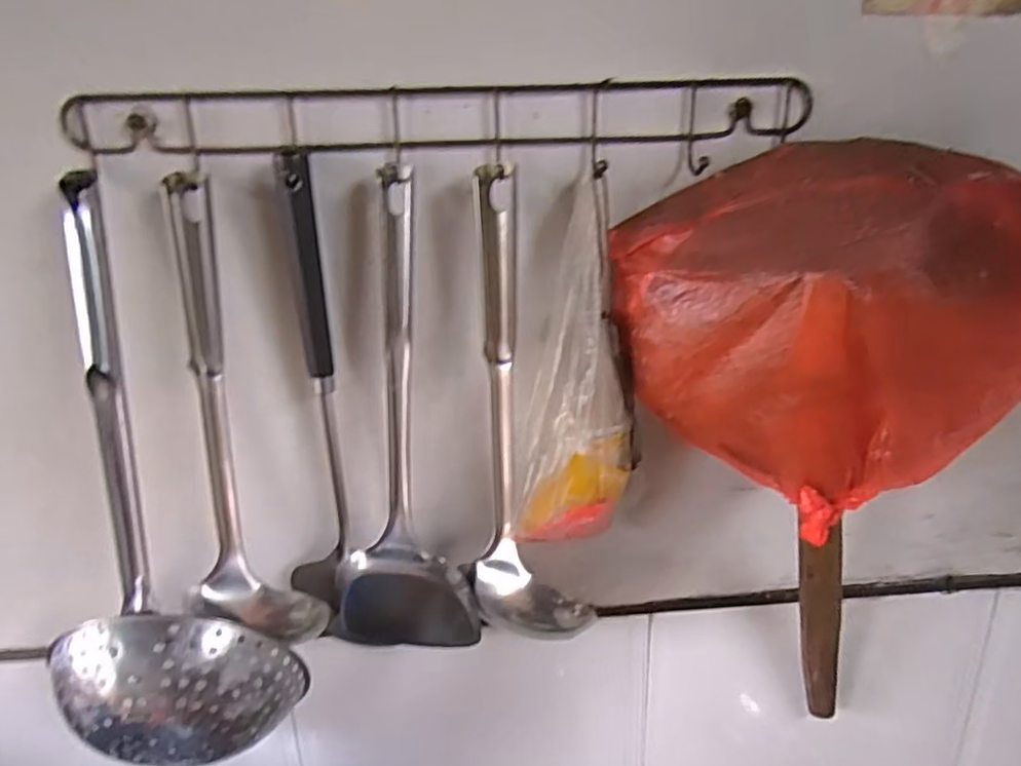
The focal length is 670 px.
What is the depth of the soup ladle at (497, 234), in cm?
45.6
